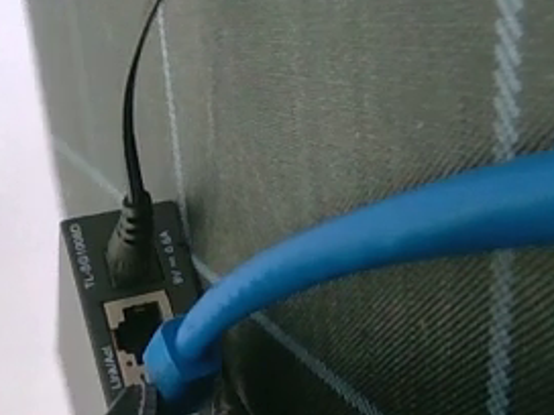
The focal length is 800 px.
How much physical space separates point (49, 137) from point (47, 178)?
57 millimetres

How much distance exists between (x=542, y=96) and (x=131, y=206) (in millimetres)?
99

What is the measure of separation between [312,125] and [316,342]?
3.1cm

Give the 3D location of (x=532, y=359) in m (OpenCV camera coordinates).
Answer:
(0.022, 0.013, 0.070)

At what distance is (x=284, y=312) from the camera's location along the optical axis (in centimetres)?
12.4

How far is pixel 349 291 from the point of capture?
10.2 centimetres

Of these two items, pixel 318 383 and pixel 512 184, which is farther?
pixel 318 383

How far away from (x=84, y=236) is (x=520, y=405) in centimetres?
10.5

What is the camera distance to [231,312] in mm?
108

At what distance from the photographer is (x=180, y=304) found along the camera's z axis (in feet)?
0.52

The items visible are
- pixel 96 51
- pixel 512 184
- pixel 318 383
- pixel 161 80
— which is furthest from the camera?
pixel 96 51

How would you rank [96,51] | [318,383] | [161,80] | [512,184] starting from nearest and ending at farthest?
[512,184] < [318,383] < [161,80] < [96,51]

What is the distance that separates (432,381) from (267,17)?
5.4cm

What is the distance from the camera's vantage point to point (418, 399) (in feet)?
0.29

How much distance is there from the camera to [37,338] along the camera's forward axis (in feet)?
1.43

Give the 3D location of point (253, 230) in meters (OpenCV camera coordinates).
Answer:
(-0.004, 0.004, 0.132)

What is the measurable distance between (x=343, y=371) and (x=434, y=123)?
0.138ft

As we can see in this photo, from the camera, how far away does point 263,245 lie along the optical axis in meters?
0.13

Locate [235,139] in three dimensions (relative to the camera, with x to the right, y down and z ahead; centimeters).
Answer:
(-0.7, -1.1, 13.1)

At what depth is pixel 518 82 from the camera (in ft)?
0.22

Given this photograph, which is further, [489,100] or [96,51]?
[96,51]

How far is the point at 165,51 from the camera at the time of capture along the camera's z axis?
0.529 ft
